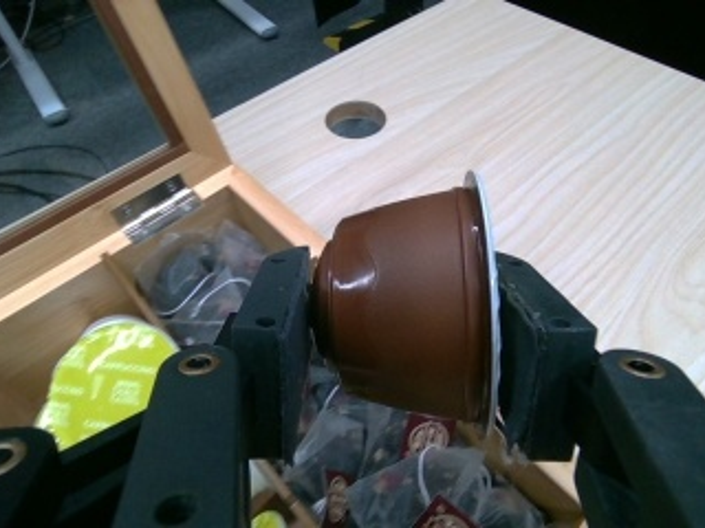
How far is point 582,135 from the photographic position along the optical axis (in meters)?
0.37

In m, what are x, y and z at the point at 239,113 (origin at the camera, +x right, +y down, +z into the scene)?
(-0.097, -0.129, 0.408)

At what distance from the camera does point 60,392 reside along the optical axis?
18.1 centimetres

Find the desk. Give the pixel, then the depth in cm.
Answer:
[600,166], 35.2 cm

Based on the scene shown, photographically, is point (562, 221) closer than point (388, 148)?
Yes

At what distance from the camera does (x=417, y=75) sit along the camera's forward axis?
1.403 ft

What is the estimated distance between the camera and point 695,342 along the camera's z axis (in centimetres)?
26.6

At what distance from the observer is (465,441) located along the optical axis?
0.610ft

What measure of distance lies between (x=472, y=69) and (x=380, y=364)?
41.3 cm

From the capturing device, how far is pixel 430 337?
81mm

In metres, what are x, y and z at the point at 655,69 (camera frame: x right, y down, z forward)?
(0.269, -0.173, 0.422)

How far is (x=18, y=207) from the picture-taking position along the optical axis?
49.46 inches

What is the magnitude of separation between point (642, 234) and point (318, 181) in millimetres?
223

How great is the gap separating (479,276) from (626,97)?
40.7cm

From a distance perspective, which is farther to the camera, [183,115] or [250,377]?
[183,115]

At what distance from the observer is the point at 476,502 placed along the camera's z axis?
0.16 metres

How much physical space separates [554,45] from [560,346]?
0.47 meters

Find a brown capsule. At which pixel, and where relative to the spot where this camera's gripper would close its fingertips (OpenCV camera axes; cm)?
(404, 315), offset (-0.1, 0.1, -3.1)

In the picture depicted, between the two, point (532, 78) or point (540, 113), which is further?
point (532, 78)
